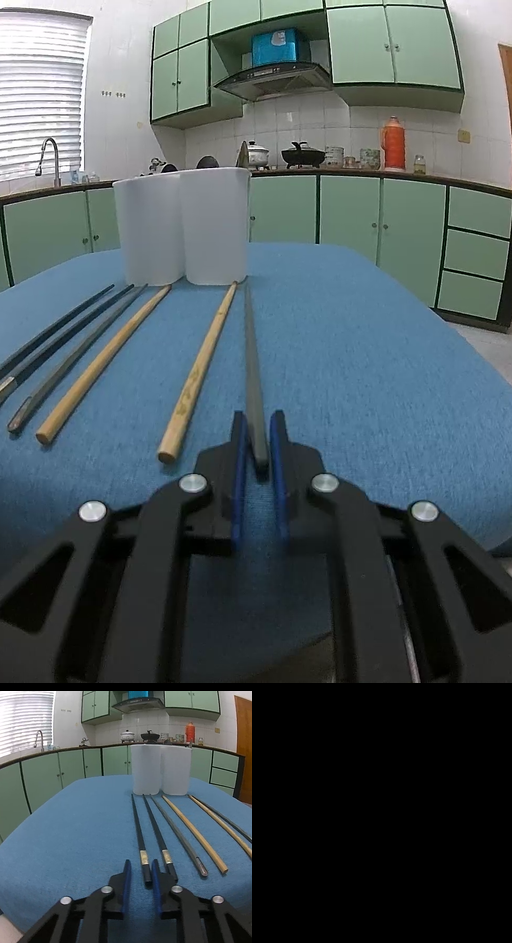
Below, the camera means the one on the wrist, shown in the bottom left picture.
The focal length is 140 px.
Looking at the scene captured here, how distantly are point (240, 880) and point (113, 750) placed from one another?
7.277 ft

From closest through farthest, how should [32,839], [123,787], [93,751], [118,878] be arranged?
[118,878] < [32,839] < [123,787] < [93,751]

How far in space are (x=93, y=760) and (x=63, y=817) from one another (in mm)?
1967

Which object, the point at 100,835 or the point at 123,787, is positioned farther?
the point at 123,787

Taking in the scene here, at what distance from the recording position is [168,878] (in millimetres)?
87

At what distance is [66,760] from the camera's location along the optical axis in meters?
1.48

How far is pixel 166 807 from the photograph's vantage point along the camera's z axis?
253 mm

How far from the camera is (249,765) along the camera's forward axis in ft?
4.79

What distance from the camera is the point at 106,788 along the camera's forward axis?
0.41 meters

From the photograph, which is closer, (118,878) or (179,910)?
(179,910)

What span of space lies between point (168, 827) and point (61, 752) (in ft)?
5.47

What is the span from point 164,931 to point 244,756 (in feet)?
6.70

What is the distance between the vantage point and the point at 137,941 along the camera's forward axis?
6.1 cm

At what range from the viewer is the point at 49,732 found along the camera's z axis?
1591mm

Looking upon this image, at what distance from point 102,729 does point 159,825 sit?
117.08 inches

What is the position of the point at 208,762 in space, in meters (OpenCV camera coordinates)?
(1.049, -0.744, 1.422)

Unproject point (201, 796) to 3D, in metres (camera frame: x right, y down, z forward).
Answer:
(0.201, -0.061, 0.321)

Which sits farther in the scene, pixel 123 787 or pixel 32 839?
pixel 123 787

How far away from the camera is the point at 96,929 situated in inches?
1.69

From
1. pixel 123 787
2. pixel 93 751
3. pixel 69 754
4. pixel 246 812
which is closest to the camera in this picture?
pixel 246 812

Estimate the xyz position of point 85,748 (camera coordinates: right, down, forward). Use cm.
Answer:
(-61.7, -100.4, 173.8)

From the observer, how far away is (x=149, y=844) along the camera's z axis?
15.5cm

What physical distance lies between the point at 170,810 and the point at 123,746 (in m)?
1.96
